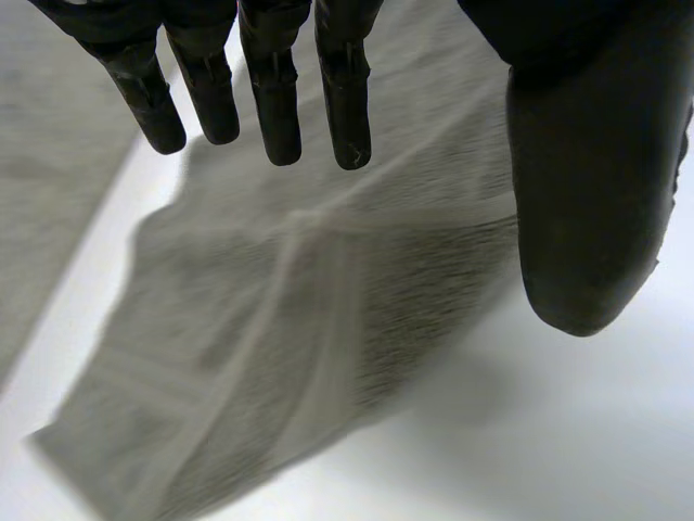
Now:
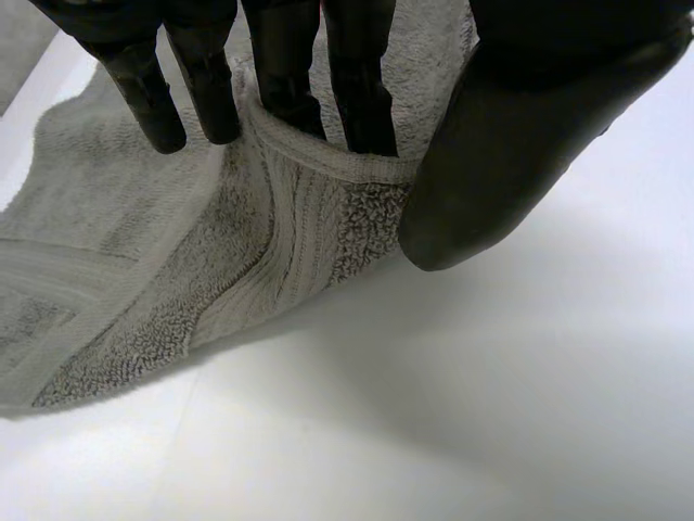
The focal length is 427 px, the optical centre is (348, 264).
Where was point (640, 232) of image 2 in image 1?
out of view
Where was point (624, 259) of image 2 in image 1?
out of view
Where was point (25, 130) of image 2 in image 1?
[118, 231]
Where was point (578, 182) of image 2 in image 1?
[678, 297]
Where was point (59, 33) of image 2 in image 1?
[141, 136]
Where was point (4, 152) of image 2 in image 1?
[101, 251]
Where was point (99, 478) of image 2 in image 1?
out of view
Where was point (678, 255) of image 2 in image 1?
out of view
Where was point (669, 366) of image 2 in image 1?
out of view
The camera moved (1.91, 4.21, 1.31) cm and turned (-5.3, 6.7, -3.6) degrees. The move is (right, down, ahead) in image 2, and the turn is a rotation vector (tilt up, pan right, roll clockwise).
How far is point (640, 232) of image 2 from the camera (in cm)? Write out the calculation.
Match in image 1: out of view, so can't triangulate
Depth by eye ≈ 17.5 cm
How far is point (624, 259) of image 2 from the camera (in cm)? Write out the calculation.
Match in image 1: out of view, so can't triangulate
Depth by eye ≈ 17.2 cm
